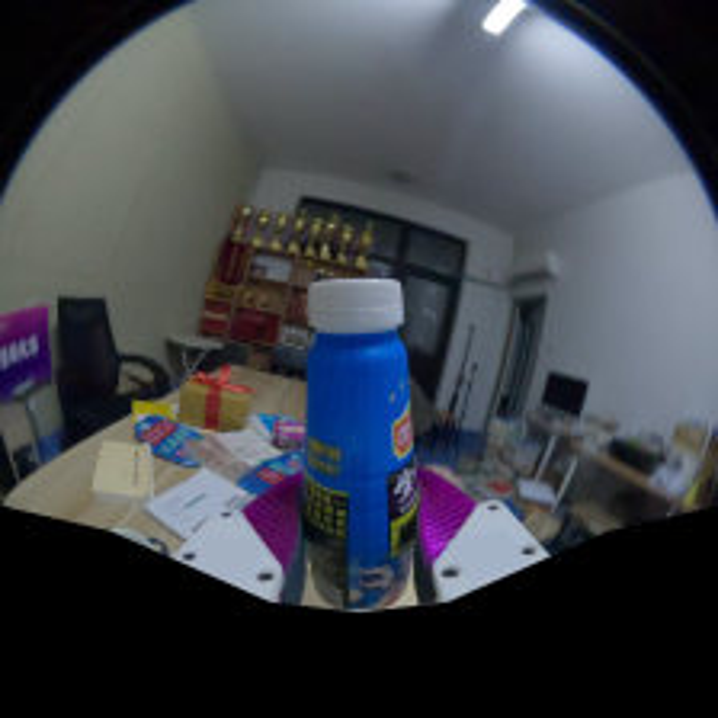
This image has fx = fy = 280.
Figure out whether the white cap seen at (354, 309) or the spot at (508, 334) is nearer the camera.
the white cap seen at (354, 309)
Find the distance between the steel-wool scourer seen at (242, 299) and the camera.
This photo doesn't show any steel-wool scourer.
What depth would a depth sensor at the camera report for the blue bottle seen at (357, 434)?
around 0.09 m
